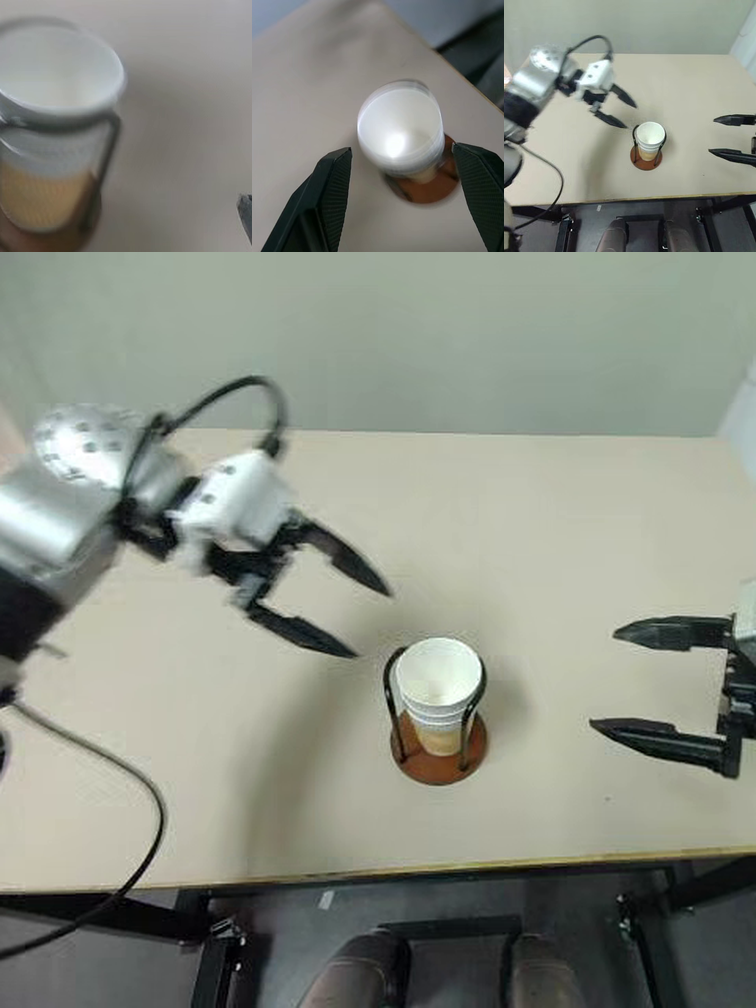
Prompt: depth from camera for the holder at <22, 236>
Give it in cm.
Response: 27.9 cm

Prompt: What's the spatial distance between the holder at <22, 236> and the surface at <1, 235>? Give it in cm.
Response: 1.4 cm

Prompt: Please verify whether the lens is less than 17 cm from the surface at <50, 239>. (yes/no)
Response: No

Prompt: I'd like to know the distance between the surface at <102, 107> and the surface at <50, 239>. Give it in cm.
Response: 11.4 cm

